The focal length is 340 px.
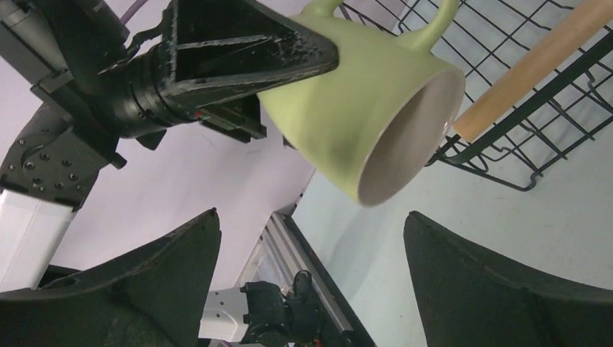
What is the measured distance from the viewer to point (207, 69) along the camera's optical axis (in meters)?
0.178

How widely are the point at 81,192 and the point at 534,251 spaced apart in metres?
0.427

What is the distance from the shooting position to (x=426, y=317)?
118 millimetres

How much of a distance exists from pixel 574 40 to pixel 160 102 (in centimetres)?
25.7

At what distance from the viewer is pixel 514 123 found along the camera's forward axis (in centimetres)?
25.5

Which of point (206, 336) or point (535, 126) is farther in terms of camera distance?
point (206, 336)

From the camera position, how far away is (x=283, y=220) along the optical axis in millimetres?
794

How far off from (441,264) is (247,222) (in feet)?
2.439

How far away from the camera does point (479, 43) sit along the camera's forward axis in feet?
1.567

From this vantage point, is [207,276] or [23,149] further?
[23,149]

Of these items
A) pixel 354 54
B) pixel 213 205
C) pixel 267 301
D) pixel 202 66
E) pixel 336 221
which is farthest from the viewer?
pixel 213 205

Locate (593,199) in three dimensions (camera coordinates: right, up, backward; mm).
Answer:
(274, -25, -315)

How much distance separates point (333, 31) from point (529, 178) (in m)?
0.314

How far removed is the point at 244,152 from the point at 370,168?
22.82 inches

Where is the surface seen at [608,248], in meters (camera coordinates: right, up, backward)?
(0.271, -0.067, -0.295)

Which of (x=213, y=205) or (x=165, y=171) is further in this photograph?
(x=213, y=205)

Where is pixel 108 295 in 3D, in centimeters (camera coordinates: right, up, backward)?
(-4.0, -2.5, -6.9)

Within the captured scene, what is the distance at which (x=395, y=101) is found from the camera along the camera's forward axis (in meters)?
0.139

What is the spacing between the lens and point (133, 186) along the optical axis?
0.671m

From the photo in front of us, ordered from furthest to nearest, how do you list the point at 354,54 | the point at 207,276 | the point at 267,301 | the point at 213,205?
the point at 213,205 > the point at 267,301 > the point at 354,54 > the point at 207,276

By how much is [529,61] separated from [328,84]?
135mm

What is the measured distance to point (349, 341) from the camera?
0.506 m

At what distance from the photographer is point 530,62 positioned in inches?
7.96
